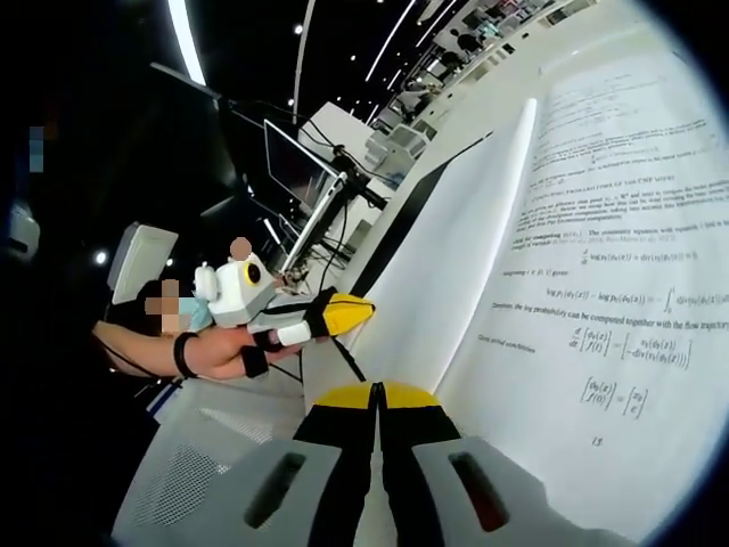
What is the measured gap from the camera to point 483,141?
0.242m

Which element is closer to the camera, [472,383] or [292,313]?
[472,383]

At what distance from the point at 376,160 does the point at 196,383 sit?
4180 millimetres

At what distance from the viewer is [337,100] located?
420.4 centimetres

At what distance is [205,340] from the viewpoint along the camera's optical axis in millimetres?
229

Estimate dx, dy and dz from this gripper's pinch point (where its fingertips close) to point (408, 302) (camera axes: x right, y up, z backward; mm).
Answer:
(22, 44, -59)

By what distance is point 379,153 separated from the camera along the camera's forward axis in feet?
11.615

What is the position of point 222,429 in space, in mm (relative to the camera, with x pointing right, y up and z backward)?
(-168, -165, -188)

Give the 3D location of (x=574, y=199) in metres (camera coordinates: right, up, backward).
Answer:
(0.092, 0.037, -0.078)

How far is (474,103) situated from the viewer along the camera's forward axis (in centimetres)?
45.2

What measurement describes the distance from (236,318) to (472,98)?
0.775 meters

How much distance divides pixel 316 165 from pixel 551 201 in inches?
20.46

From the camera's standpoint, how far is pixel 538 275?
83 mm

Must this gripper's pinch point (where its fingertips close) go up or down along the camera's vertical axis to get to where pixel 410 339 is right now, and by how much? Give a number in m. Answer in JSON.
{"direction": "up", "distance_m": 0.023}

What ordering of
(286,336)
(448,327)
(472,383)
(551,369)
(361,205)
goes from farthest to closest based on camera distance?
1. (361,205)
2. (286,336)
3. (448,327)
4. (472,383)
5. (551,369)

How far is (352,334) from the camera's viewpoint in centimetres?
24.9

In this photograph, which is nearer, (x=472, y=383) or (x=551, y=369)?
(x=551, y=369)

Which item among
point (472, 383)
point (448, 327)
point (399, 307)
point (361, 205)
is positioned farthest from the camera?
point (361, 205)

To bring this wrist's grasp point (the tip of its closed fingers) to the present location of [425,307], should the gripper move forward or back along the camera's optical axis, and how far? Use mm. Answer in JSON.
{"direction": "forward", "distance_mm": 32}

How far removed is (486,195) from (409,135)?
3211 mm

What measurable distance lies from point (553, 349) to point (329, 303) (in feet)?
0.696

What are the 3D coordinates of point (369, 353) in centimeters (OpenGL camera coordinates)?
(-0.4, -6.1, -19.1)

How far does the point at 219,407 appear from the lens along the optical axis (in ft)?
0.711

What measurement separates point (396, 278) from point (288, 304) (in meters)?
0.125

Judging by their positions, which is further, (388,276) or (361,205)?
(361,205)

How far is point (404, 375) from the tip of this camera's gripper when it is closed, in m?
0.016

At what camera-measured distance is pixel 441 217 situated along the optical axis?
229mm
